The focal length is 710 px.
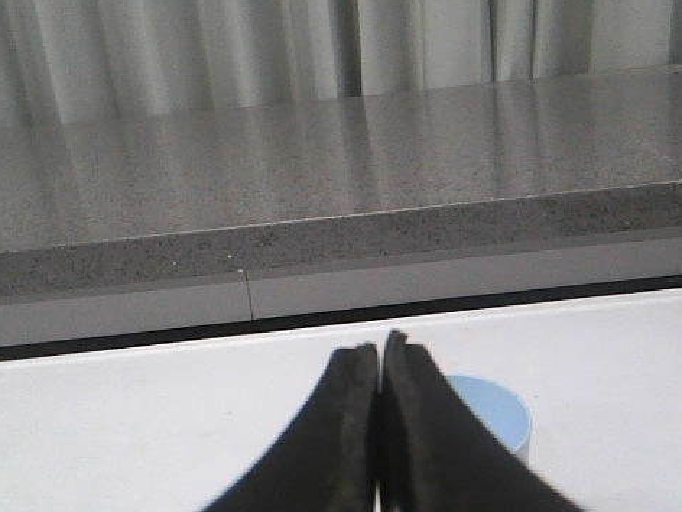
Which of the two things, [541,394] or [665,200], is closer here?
[541,394]

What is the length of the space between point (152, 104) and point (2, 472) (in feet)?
2.613

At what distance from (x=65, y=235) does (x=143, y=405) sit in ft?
0.560

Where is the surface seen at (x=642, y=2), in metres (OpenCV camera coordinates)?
(0.488, -0.411, 1.118)

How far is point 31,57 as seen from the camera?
1152 mm

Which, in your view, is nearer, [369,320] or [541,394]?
[541,394]

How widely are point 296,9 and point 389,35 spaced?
15.3 centimetres

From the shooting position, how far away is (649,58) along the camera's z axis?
1.145m

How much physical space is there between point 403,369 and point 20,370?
0.553 meters

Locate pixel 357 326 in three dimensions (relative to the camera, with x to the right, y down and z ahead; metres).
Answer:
(0.014, 0.058, 0.591)

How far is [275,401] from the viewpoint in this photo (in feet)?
1.648

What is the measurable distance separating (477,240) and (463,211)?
2.8 centimetres

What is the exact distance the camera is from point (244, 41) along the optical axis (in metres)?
1.114

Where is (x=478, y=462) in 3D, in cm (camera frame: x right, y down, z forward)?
(1.6, 2.4, 8.2)

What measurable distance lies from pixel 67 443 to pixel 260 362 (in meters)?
0.143

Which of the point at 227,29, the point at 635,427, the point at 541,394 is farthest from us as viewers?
the point at 227,29

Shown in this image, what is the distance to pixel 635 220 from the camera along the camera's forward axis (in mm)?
564

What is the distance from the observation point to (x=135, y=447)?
475mm

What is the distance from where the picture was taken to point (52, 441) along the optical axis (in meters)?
0.492

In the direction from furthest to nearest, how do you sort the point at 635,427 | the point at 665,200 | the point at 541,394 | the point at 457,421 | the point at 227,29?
the point at 227,29, the point at 665,200, the point at 541,394, the point at 635,427, the point at 457,421

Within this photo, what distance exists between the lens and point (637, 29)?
3.725ft

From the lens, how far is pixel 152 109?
3.819ft

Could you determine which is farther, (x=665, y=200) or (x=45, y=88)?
(x=45, y=88)
